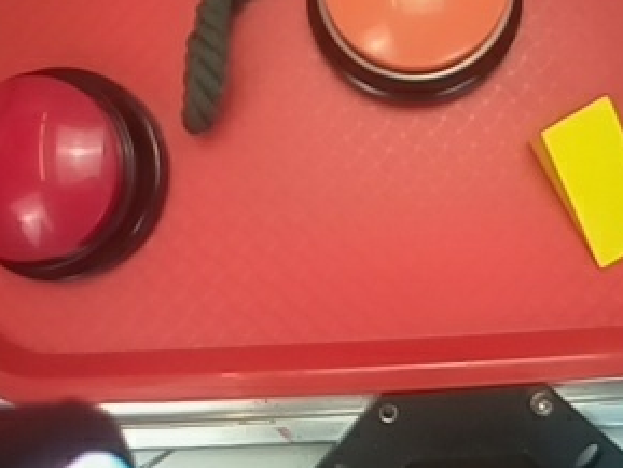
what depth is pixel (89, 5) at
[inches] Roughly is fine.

12

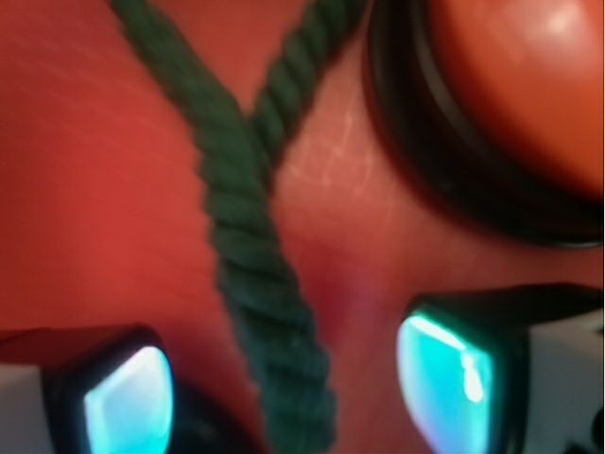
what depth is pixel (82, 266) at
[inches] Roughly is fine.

3

